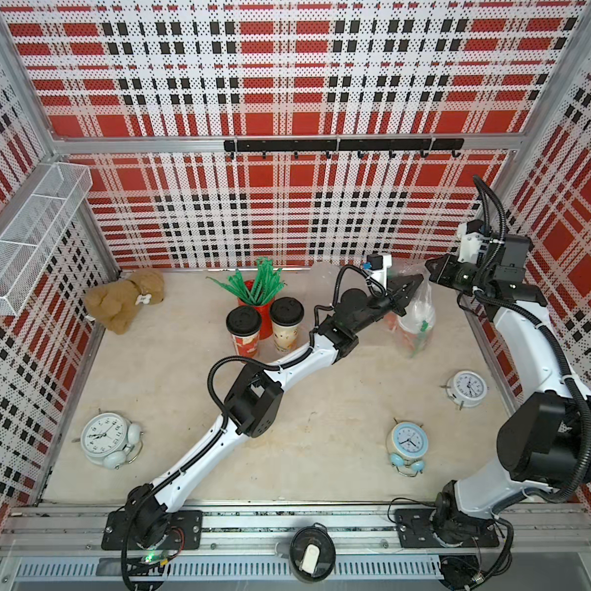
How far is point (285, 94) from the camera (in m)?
0.838
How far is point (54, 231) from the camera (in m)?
0.747
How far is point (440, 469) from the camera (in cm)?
82.7
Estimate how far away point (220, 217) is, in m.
1.122
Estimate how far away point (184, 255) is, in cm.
124.4
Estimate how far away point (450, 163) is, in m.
0.977
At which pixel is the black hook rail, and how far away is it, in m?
(288, 145), 0.899 m
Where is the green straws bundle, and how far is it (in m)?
(268, 280), 0.974 m
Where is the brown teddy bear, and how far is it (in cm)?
(115, 304), 99.3 cm
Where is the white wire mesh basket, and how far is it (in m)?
(8, 275), 0.709 m
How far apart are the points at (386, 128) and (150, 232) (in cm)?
74.6
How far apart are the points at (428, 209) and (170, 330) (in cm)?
86.6
